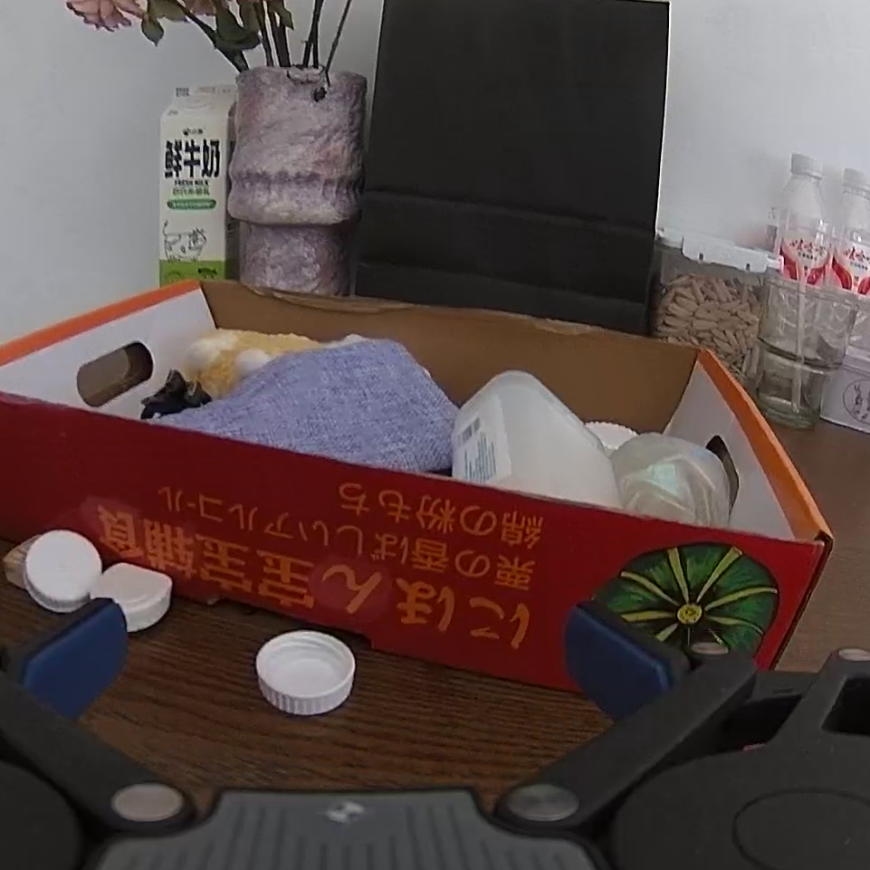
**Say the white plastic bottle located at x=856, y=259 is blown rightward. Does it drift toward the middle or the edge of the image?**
the edge

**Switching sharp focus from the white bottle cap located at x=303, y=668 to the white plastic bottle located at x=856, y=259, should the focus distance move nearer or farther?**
farther

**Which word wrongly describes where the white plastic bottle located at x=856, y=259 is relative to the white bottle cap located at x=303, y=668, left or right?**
left

